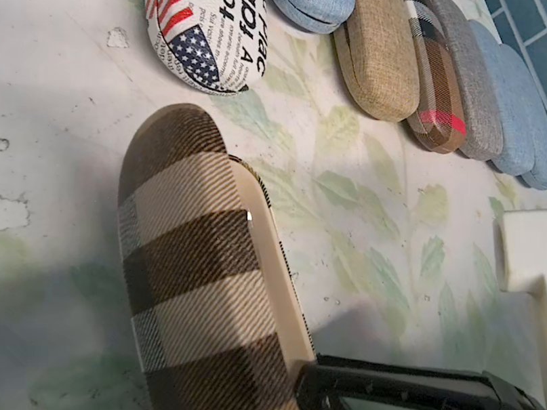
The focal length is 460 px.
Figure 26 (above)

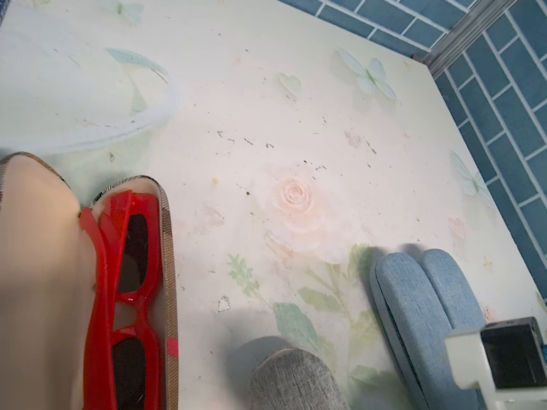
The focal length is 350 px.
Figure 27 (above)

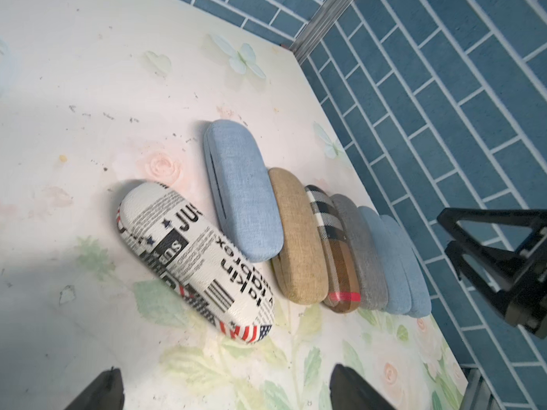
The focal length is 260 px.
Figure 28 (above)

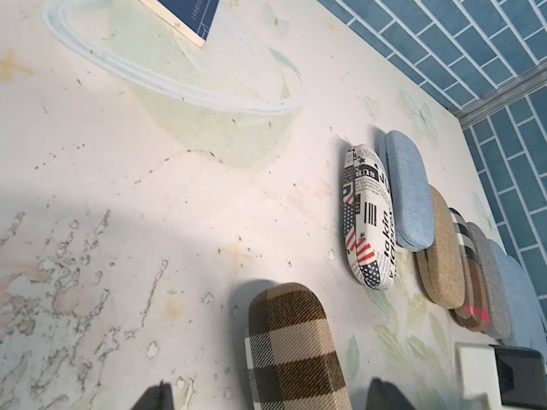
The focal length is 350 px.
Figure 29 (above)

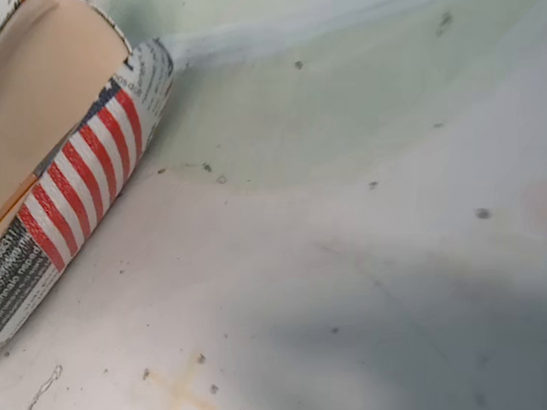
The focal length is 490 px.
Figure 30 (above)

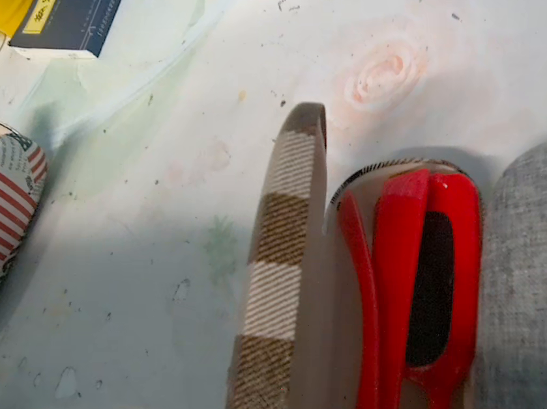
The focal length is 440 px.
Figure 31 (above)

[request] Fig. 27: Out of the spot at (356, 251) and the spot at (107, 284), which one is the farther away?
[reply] spot at (356, 251)
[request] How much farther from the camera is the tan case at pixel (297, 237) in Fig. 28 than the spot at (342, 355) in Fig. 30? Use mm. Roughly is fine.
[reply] 136
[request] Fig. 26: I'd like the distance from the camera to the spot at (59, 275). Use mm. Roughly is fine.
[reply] 173
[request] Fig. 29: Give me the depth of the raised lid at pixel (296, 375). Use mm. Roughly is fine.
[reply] 200
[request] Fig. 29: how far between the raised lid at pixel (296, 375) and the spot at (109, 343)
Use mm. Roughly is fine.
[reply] 104
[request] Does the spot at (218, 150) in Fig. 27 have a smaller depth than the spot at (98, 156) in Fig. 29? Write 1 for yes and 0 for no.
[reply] 0
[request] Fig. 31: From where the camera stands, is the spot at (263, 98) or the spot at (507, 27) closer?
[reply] spot at (507, 27)
